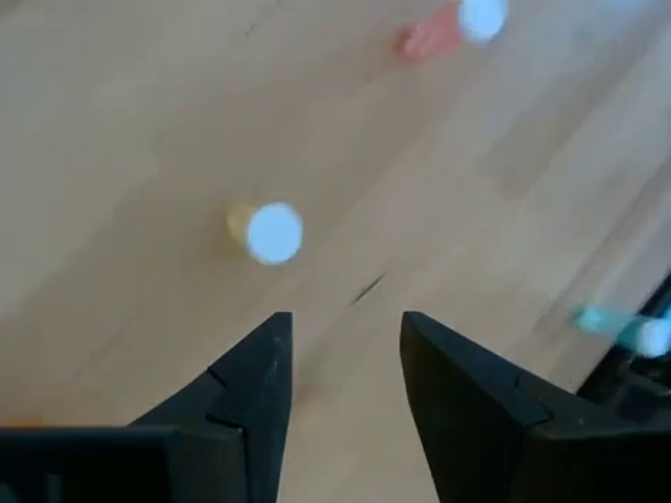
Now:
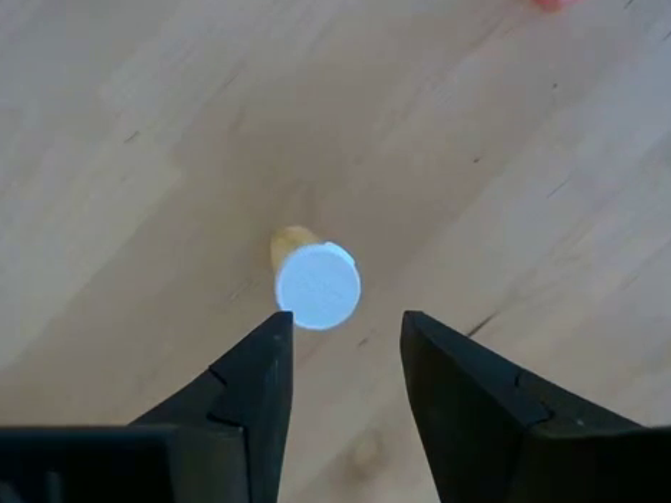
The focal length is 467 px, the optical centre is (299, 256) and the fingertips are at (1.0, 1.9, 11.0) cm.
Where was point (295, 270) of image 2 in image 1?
[260, 222]
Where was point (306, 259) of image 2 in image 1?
[267, 214]
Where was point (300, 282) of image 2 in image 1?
[264, 229]
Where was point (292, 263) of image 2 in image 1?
[257, 217]
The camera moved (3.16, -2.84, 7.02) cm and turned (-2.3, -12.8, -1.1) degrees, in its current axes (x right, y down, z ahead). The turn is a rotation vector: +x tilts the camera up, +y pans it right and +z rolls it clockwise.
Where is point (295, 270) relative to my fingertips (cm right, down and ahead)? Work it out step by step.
Match in image 1: (260, 222)
Lens distortion: small
Corrected for the turn = (260, 222) rotated by (2.3, 12.8, 1.1) degrees = (366, 203)
Shift in x = 366 − 295 = 71 px
Pixels from centre = 366 − 299 = 67 px
Depth = (focal length × move right − pixels from centre × move ahead) / shift = (467 × 3.16 − 67 × 7.02) / 71 = (1475.72 − 470.34) / 71 = 1005.38 / 71 = 14.2 cm
Right of the camera = (x − centre x) × depth / focal length = (295 − 299) × 14.2 / 467 = -0.1 cm
Down from the camera = (y − centre y) × depth / focal length = (270 − 256) × 14.2 / 467 = 0.4 cm
From the fingertips = (right, down, depth) − fingertips = (-0.1, 0.4, 14.2) − (1.0, 1.9, 11.0) = (-1.1, -1.5, 3.2) cm
If I closed now, would that point be between the fingertips? no
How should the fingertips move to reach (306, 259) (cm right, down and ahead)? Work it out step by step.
Match in image 1: (267, 214)
Lens distortion: small
Corrected for the turn = (267, 214) rotated by (2.3, 12.8, 1.1) degrees = (373, 195)
Shift in x = 373 − 306 = 67 px
Pixels from centre = 373 − 299 = 74 px
Depth = (focal length × move right − pixels from centre × move ahead) / shift = (467 × 3.16 − 74 × 7.02) / 67 = (1475.72 − 519.48) / 67 = 956.24 / 67 = 14.3 cm
Right of the camera = (x − centre x) × depth / focal length = (306 − 299) × 14.3 / 467 = 0.2 cm
Down from the camera = (y − centre y) × depth / focal length = (259 − 256) × 14.3 / 467 = 0.1 cm
From the fingertips = (right, down, depth) − fingertips = (0.2, 0.1, 14.3) − (1.0, 1.9, 11.0) = (-0.8, -1.8, 3.3) cm
If I closed now, would that point be between the fingertips? no
